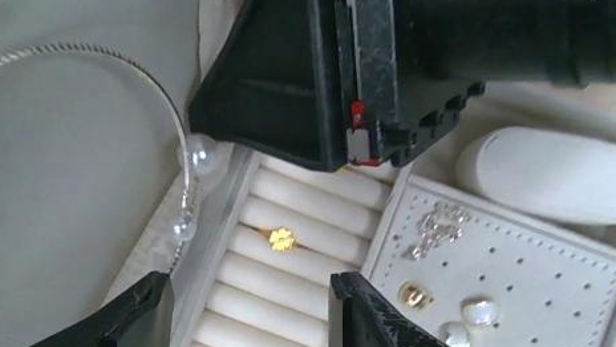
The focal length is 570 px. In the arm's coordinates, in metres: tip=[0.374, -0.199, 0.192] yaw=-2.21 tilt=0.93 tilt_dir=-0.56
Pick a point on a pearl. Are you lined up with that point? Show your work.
Pearl: at (479, 309)
Spot straight below the gripper: (293, 267)
Error right in the picture ≈ 0.078 m
Error up in the picture ≈ -0.016 m
Picture right, in the arm's axes = (cos(yaw), sin(yaw)) = (cos(-2.21), sin(-2.21)) = (-0.597, -0.803)
Picture up, in the arm's axes = (-sin(yaw), cos(yaw)) = (0.803, -0.597)
Move = error right × picture right + error up × picture up = 0.078 × (-0.597, -0.803) + (-0.016) × (0.803, -0.597) = (-0.059, -0.053) m
Goal = tip + move = (0.374, -0.199) + (-0.059, -0.053) = (0.315, -0.252) m
Length of the move = √((-0.059)² + (-0.053)²) = 0.079 m
Lined up (within 0.02 m)? 0.079 ≥ 0.02, so no
